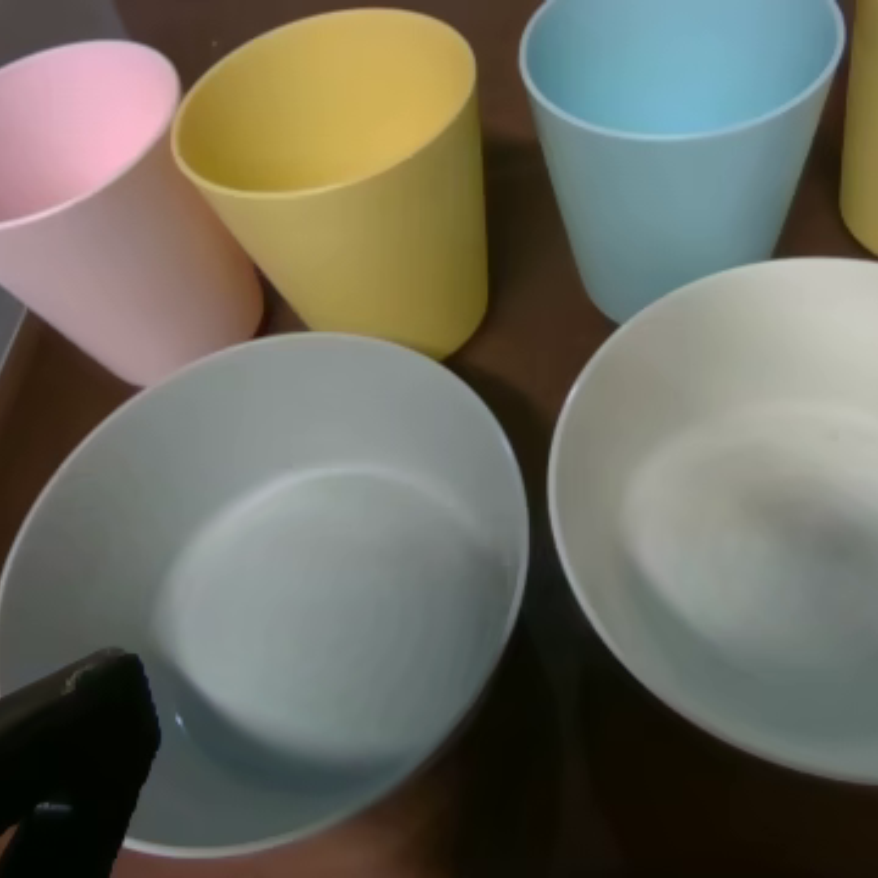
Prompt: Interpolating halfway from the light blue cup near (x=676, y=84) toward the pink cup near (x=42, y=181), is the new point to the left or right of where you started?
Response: left

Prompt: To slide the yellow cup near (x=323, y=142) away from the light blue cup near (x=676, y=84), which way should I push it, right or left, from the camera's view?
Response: left

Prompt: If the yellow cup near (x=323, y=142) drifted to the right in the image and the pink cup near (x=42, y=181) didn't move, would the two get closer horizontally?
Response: no

